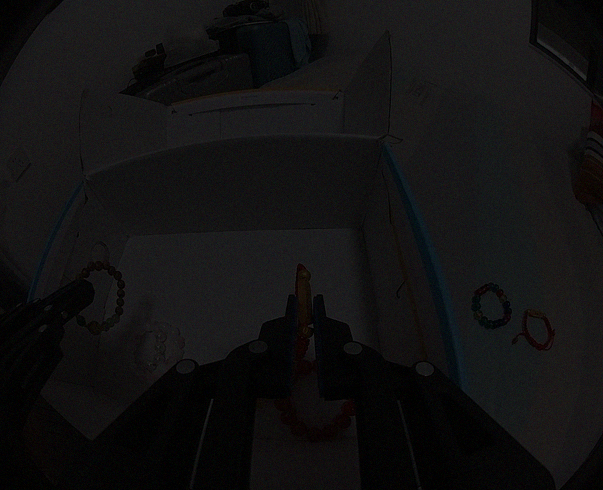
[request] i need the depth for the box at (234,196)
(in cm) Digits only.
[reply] 22
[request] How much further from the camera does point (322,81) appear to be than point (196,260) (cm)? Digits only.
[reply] 39
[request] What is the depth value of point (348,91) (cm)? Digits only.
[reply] 32
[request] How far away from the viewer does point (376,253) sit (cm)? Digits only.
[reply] 21
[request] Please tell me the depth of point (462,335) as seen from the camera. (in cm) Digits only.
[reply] 19
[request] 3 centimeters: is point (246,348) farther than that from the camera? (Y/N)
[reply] Y
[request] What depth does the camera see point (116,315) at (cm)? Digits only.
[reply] 14
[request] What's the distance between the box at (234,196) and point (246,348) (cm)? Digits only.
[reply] 18
